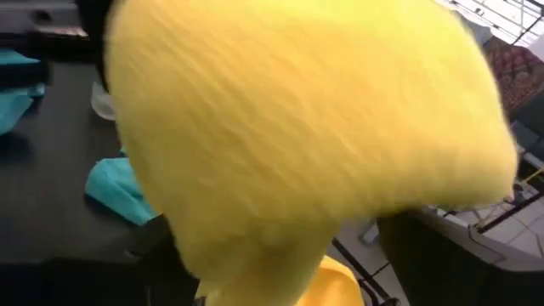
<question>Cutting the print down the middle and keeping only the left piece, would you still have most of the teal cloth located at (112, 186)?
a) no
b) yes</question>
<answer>b)</answer>
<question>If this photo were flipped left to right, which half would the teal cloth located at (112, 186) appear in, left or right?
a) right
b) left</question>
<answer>a)</answer>
